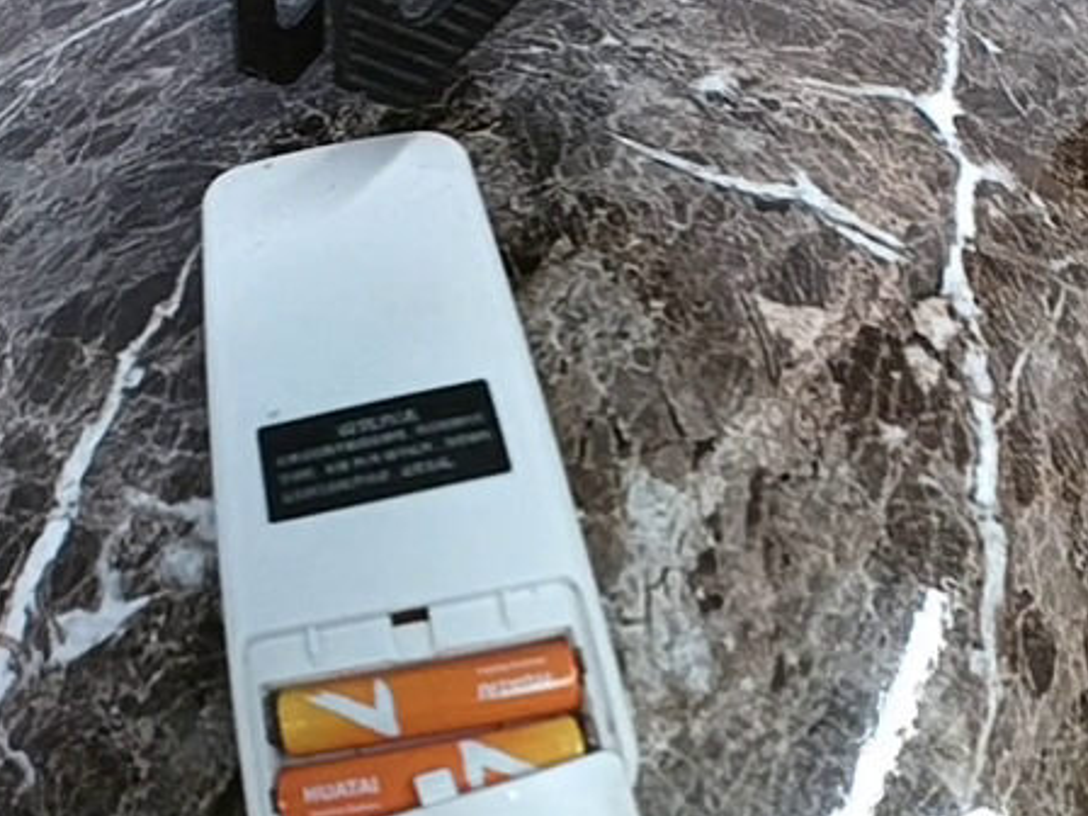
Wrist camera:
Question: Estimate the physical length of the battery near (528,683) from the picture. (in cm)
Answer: about 4.3 centimeters

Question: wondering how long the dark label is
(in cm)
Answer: about 3.6 centimeters

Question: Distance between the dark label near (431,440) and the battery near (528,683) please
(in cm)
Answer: about 3.9 centimeters

